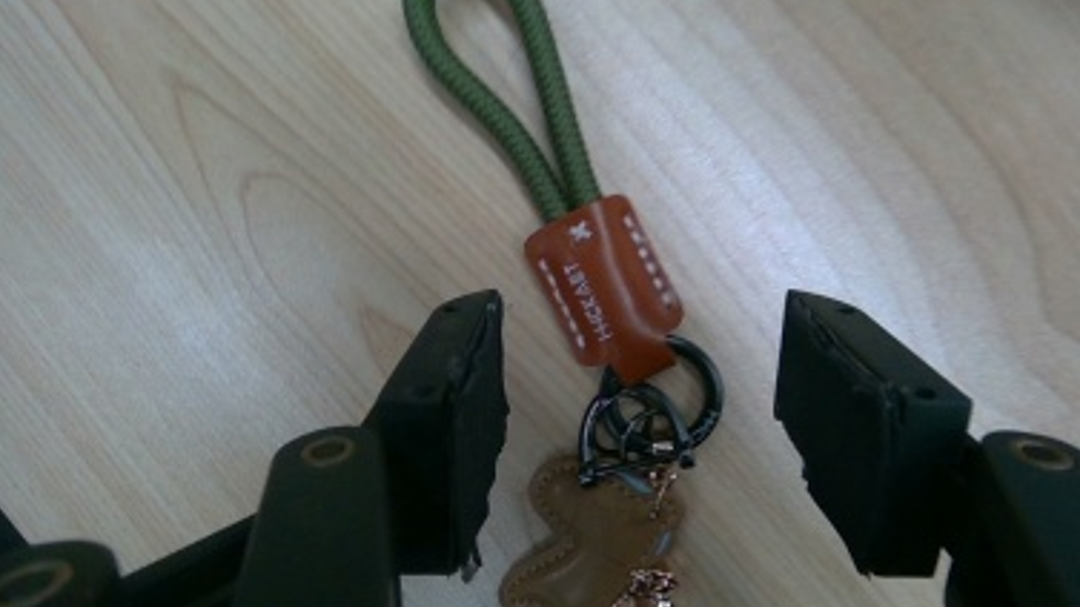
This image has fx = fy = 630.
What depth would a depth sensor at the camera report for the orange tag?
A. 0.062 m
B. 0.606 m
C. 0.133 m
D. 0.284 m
C
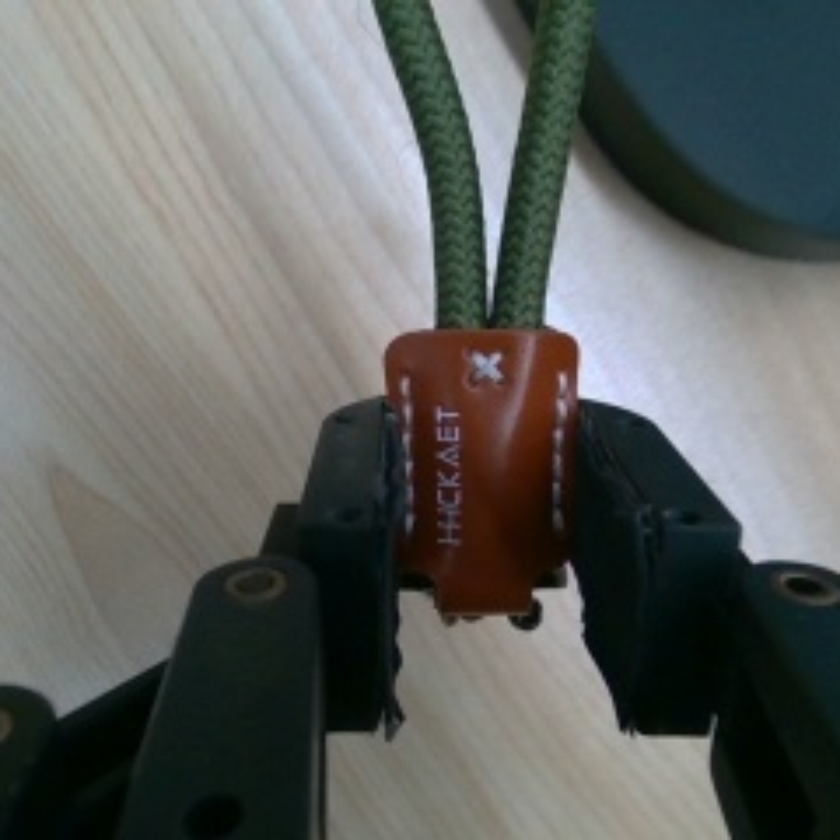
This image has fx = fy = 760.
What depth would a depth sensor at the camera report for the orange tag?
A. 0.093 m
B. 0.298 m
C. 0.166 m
A
